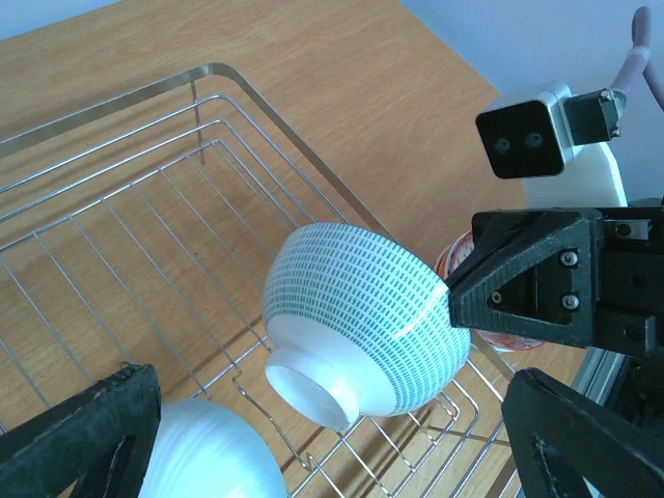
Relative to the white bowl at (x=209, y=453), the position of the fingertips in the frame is higher.
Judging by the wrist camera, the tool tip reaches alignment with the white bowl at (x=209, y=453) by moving down.
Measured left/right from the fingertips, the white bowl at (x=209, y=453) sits 7.1 centimetres left.
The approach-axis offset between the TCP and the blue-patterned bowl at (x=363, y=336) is 6.3 centimetres.
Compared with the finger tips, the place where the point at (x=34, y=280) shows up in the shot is higher.
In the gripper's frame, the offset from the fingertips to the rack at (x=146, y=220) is 18.3 centimetres left, 7.8 centimetres down and 29.3 centimetres forward.
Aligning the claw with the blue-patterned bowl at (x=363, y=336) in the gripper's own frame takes 1.3 centimetres right and 3.4 centimetres down.
